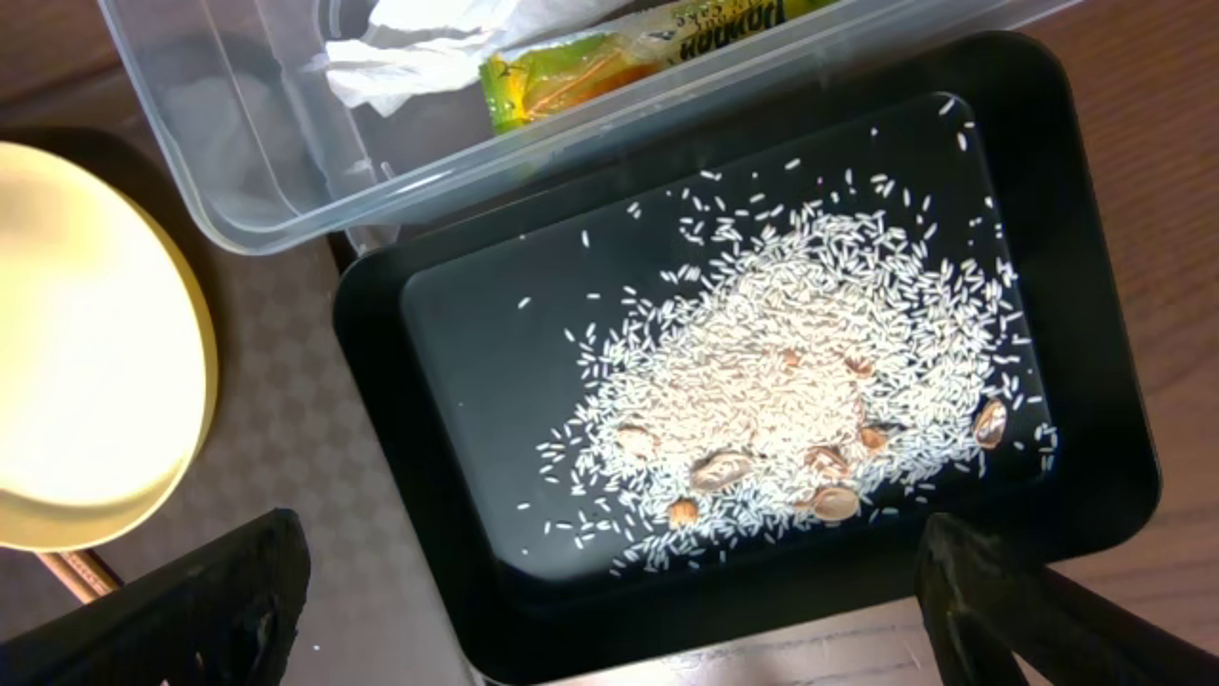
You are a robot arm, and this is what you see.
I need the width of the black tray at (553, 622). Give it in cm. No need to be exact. roughly 27 centimeters
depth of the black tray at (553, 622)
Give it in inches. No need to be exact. 11 inches from the camera.
